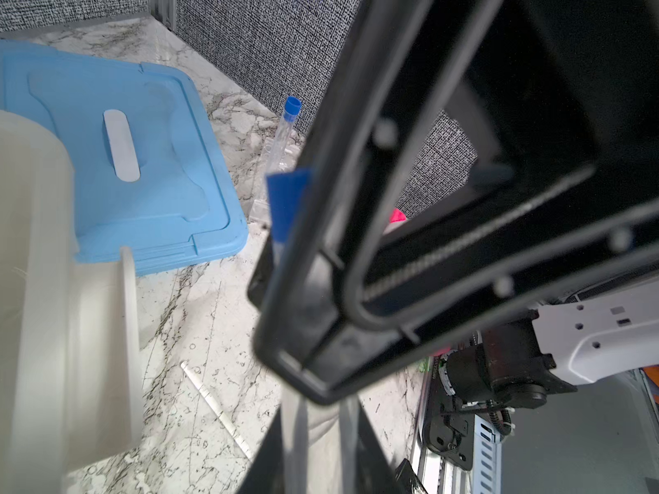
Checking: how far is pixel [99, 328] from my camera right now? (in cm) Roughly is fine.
13cm
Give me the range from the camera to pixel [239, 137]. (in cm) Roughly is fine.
46cm
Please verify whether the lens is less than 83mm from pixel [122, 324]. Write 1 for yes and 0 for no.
0
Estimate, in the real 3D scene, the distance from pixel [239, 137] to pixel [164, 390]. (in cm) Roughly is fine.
36cm
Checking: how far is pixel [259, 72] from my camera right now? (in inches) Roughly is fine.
23in
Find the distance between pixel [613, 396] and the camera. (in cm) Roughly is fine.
57cm
